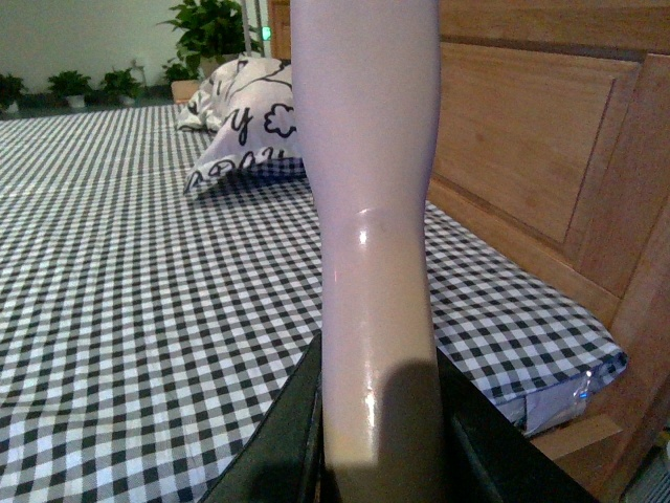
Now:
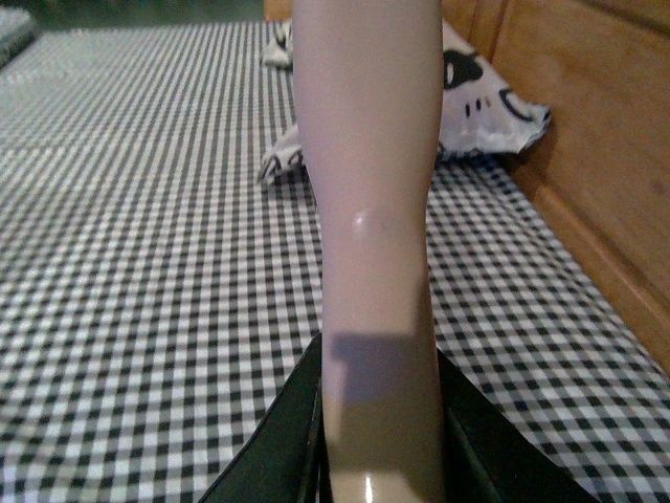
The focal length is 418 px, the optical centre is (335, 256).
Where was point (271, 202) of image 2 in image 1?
[197, 211]
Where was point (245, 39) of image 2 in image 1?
[158, 115]
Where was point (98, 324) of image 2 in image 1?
[44, 302]
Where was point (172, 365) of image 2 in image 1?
[120, 316]
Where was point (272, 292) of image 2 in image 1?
[206, 261]
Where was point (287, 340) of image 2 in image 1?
[223, 286]
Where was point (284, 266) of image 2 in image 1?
[214, 245]
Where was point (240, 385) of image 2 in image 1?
[185, 318]
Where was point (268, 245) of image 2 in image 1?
[198, 235]
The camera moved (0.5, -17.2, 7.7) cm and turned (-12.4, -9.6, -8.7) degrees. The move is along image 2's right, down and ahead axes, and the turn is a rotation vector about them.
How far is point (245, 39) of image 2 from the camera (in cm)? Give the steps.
Match in image 1: (158, 115)
Lens distortion: small
Corrected for the turn = (158, 115) rotated by (12.4, 9.6, 8.7) degrees = (253, -7)
Disparity in y = -7 − 39 = -46 px
Pixels from centre = -7 − 256 = -263 px
Depth = (focal length × move down − pixels from centre × move ahead) ÷ disparity = (418 × (-17.2) − (-263) × 7.7) ÷ (-46) = (-7189.6 − (-2025.1)) ÷ (-46) = -5164.5 ÷ (-46) = 112.3 cm
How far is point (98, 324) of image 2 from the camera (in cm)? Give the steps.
Match in image 1: (44, 302)
Lens distortion: small
Corrected for the turn = (44, 302) rotated by (12.4, 9.6, 8.7) degrees = (139, 175)
Disparity in y = 175 − 324 = -149 px
Pixels from centre = 175 − 256 = -81 px
Depth = (focal length × move down − pixels from centre × move ahead) ÷ disparity = (418 × (-17.2) − (-81) × 7.7) ÷ (-149) = (-7189.6 − (-623.7)) ÷ (-149) = -6565.9 ÷ (-149) = 44.1 cm
